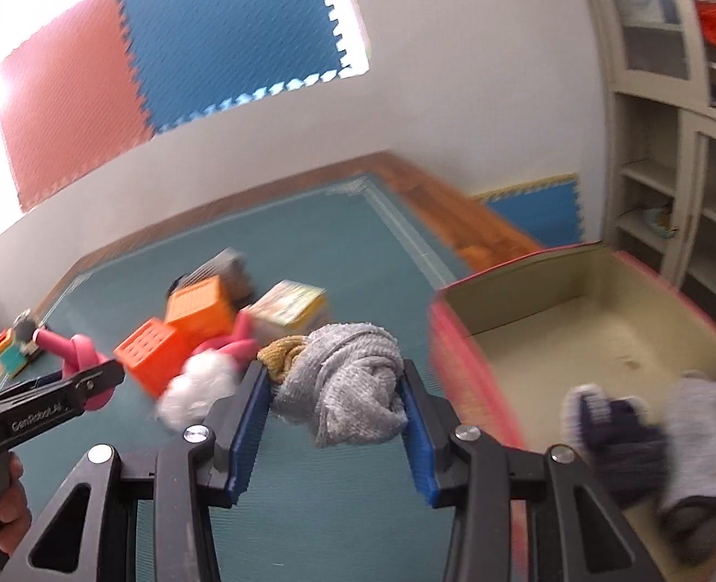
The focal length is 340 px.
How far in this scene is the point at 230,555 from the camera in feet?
0.48

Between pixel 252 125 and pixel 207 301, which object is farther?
pixel 252 125

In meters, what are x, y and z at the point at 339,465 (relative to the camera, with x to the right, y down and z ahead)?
(-0.010, 0.111, 0.193)

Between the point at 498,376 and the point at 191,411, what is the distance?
0.22 metres

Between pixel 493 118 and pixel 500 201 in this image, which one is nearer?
pixel 493 118

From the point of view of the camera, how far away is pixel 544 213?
1016mm

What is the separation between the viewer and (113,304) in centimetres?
44.7

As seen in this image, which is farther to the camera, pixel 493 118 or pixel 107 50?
pixel 493 118

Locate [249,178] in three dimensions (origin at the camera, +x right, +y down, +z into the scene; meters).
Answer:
(-0.279, -0.293, 0.811)

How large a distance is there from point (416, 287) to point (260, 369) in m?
0.24

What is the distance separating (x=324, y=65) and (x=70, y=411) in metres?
0.87

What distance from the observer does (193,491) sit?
0.178 ft

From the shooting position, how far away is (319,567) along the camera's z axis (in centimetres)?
13.8

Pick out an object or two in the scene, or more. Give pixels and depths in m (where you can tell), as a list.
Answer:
- balled grey sock (348,386): 0.096 m
- red-walled container (463,347): 0.181 m
- cream shelf cabinet (693,128)
- dark glove (622,446)

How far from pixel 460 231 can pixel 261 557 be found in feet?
1.30

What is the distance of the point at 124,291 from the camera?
477 millimetres

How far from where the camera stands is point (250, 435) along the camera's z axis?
3.25 inches

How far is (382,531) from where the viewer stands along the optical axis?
15.2cm
